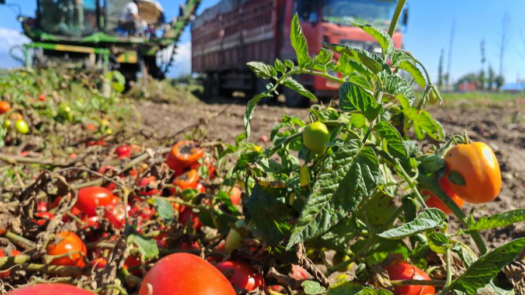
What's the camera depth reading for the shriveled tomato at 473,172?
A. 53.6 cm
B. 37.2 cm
A.
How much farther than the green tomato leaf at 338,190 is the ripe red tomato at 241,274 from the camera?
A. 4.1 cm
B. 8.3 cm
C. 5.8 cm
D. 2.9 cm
B.
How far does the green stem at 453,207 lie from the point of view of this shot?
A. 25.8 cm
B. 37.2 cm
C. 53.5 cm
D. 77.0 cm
C.
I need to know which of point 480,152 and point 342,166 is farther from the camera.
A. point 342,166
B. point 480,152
B.
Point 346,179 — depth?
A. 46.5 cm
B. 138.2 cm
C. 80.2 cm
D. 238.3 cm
A.
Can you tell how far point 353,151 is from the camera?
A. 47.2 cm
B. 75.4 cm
A.
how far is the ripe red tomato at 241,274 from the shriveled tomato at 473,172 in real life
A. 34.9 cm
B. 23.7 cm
B.
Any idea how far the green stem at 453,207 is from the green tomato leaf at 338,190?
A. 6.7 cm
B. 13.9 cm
B.
